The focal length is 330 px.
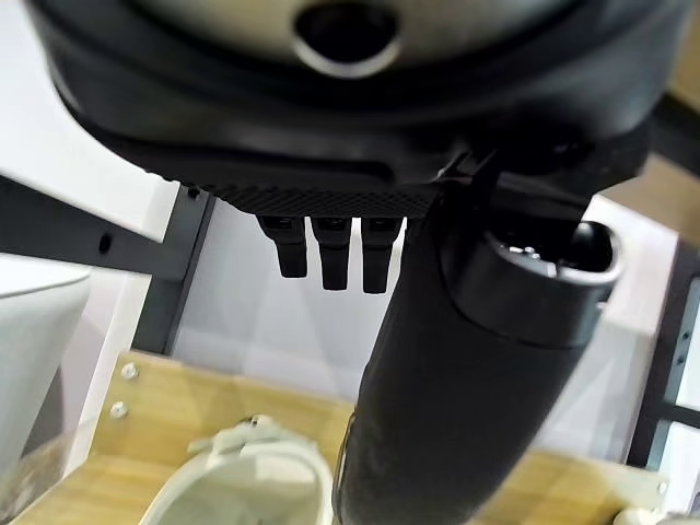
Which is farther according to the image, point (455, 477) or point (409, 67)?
point (455, 477)

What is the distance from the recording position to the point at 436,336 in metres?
0.062

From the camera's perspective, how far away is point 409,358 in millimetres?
68

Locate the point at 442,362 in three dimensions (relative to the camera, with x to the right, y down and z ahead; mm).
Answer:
(15, 17, 64)

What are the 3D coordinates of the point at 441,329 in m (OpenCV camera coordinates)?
(0.014, 0.010, 0.061)

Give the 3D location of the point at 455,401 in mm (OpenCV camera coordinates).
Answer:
(18, 25, 66)

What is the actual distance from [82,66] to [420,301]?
61 mm

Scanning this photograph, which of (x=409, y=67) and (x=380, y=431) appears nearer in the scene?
(x=409, y=67)

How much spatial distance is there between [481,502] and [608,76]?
8.9 cm

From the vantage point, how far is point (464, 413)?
66 mm

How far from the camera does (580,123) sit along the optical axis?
0.161ft

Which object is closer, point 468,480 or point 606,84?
point 606,84

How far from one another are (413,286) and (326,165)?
27mm

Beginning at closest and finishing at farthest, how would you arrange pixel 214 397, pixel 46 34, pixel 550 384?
pixel 46 34 → pixel 550 384 → pixel 214 397

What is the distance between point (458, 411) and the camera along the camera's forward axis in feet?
0.219

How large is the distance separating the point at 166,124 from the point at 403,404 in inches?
2.67

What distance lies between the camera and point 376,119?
49mm

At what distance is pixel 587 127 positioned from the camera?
0.163 feet

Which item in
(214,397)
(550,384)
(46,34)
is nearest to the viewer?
(46,34)

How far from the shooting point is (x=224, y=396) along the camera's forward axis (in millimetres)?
265

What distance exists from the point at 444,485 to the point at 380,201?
0.067 meters

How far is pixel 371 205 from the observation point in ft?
0.268

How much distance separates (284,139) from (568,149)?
4.5cm
